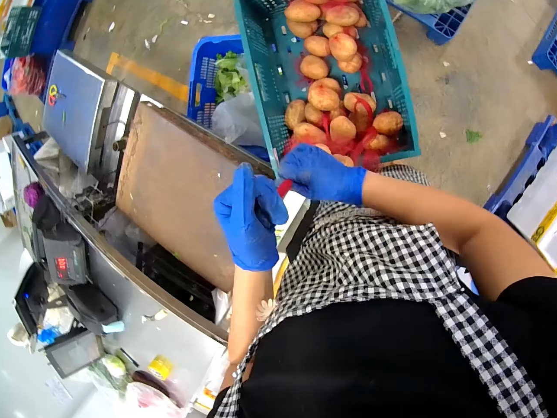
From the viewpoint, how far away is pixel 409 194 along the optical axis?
1.127 ft

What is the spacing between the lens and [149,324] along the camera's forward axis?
0.869 m

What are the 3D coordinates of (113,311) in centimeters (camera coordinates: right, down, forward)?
(-71.8, 42.5, 91.5)

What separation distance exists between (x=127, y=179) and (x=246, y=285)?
0.836 metres

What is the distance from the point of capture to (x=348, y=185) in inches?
15.22

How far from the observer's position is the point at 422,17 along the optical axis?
30.21 inches

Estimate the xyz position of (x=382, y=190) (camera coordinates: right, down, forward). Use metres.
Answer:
(0.149, -0.027, 0.364)

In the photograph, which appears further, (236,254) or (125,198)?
(125,198)

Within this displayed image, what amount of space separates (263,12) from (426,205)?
81.6cm

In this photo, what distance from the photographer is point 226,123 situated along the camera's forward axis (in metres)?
0.862

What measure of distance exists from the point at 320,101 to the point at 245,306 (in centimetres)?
60.8

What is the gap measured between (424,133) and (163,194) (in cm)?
114.3

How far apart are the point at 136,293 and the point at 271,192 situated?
79.5 cm

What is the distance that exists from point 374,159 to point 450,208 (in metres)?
0.361

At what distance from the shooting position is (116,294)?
0.860 m

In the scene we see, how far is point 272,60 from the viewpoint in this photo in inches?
31.57

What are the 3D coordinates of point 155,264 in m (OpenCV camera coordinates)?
(-0.707, 0.306, 1.376)

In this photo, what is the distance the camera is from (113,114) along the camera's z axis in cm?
96.8

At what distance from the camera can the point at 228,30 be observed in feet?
3.865
